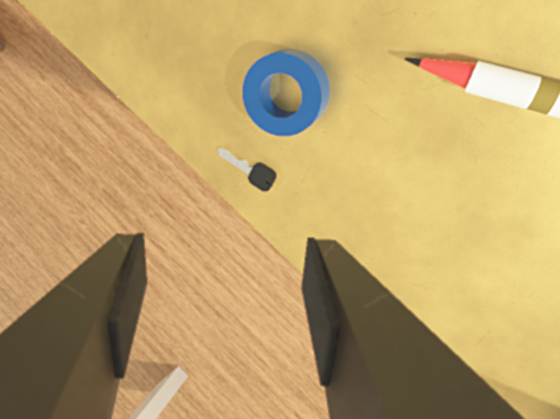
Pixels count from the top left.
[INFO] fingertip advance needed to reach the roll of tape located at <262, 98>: 24.4 centimetres
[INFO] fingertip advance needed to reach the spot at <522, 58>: 18.9 centimetres
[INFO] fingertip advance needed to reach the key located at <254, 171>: 25.5 centimetres
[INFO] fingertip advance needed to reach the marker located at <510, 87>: 17.4 centimetres
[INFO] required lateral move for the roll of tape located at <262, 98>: right
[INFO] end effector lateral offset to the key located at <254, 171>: right 2.2 centimetres
